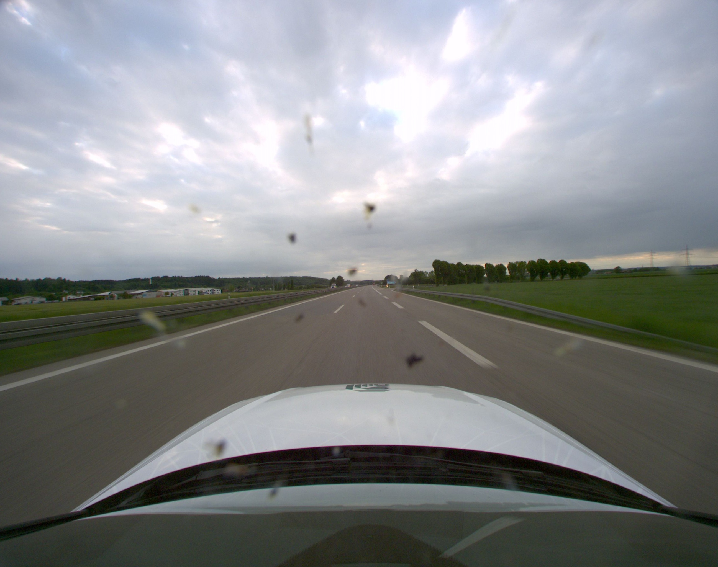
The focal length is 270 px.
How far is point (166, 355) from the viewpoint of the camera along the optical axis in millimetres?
6141

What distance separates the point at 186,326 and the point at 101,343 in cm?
302

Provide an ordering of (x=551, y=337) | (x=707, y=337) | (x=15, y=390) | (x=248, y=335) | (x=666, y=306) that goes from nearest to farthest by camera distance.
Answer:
(x=15, y=390), (x=707, y=337), (x=551, y=337), (x=248, y=335), (x=666, y=306)

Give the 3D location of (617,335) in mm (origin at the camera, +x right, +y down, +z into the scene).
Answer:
(6558, 1373, 6958)

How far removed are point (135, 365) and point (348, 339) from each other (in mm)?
4662

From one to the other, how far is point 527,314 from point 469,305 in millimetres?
5750

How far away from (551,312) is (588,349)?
14.4 feet

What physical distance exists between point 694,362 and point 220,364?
8801mm

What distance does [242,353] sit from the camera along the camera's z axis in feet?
20.2

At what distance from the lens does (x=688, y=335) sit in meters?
5.77

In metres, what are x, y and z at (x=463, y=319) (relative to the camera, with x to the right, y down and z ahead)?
(4.07, 1.54, 11.06)

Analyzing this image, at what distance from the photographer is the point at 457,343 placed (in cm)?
671

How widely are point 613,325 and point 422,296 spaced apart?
2321 cm

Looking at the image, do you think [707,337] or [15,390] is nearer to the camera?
[15,390]

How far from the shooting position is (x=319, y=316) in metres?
13.3

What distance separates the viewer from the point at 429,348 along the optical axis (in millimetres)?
6306

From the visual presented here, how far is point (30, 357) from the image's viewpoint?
18.4 ft

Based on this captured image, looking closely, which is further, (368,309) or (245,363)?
(368,309)

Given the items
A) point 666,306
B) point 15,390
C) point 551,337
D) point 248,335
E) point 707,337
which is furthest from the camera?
point 666,306

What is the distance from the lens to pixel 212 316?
12.6 m

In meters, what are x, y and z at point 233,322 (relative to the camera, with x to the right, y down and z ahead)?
(-5.63, 1.73, 11.61)

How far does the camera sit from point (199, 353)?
6.21m

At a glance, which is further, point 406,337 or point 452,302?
point 452,302
